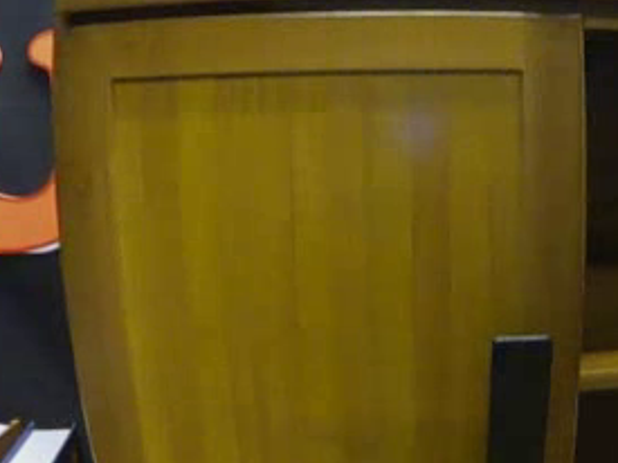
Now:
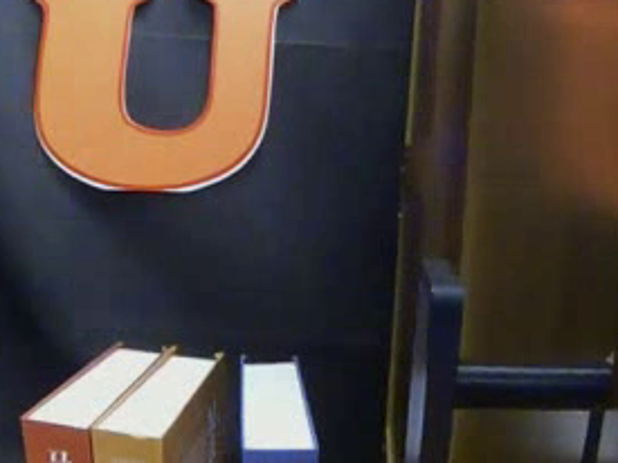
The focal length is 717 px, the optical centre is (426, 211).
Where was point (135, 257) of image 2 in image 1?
[13, 312]
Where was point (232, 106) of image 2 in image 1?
hidden
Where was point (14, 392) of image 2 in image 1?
out of view
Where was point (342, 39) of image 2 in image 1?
hidden
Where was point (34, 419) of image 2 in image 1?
out of view
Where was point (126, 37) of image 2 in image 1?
out of view
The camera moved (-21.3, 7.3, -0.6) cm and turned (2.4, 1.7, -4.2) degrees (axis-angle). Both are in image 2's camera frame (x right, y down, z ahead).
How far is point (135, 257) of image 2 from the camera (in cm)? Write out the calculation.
Same point in image 1: (13, 312)
Lens distortion: too large to triangulate
Depth ≈ 74.2 cm
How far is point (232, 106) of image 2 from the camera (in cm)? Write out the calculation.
Same point in image 1: hidden, so can't triangulate
Depth ≈ 74.3 cm
